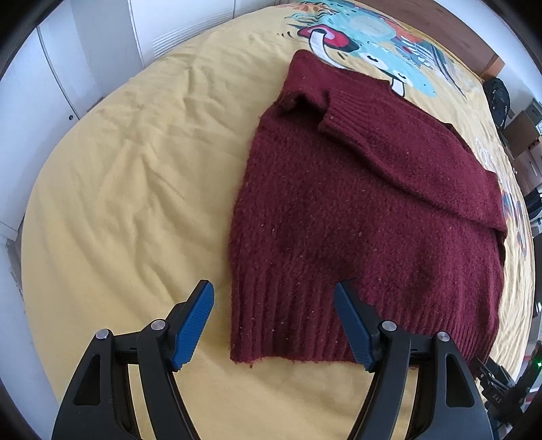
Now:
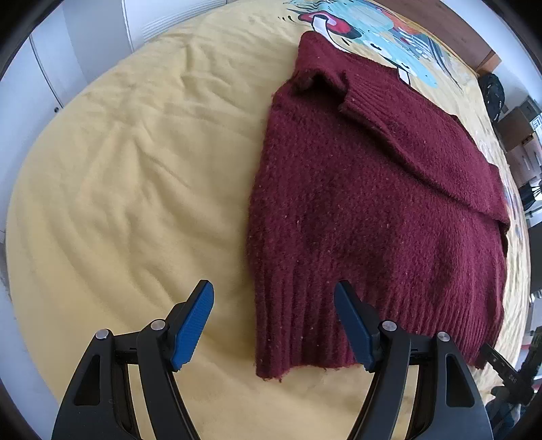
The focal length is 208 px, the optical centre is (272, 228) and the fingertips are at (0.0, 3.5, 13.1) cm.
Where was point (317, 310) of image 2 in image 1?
[287, 306]
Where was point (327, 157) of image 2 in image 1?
[304, 173]
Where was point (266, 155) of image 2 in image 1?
[247, 173]
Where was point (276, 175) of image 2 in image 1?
[254, 190]
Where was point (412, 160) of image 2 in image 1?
[390, 172]
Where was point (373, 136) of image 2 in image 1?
[351, 151]
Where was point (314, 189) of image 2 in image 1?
[289, 202]
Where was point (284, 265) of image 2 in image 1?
[257, 266]
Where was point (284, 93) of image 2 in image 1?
[269, 115]
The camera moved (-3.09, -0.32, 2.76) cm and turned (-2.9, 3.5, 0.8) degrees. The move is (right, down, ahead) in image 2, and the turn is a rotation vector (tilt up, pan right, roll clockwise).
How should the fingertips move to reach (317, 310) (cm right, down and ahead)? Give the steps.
In image 1: (287, 306)
Lens distortion: small
Without the rotation = (287, 306) rotated by (2.9, -3.5, -0.8) degrees = (275, 294)
Shift in x = 275 - 317 = -42 px
Pixels from centre = 275 - 272 = 3 px
Depth = (focal length * move right - pixels from centre * move ahead) / shift = (208 * (-3.09) - 3 * 2.76) / (-42) = (-642.72 - 8.28) / (-42) = -651 / (-42) = 15.5 cm
Right of the camera ~ 3.6 cm
Down from the camera ~ 6.6 cm
Offset = (right, down, depth) - fingertips = (3.6, 6.6, 15.5) - (0.0, 3.5, 13.1) = (3.6, 3.1, 2.4) cm
Between the fingers? no
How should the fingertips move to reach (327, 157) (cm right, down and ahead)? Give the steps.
In image 1: (304, 173)
Lens distortion: too large to triangulate
Depth by eye ~ 17.6 cm
Right of the camera ~ 5.0 cm
Down from the camera ~ -6.4 cm
Offset = (right, down, depth) - fingertips = (5.0, -6.4, 17.6) - (0.0, 3.5, 13.1) = (5.0, -9.9, 4.5) cm
Between the fingers? no
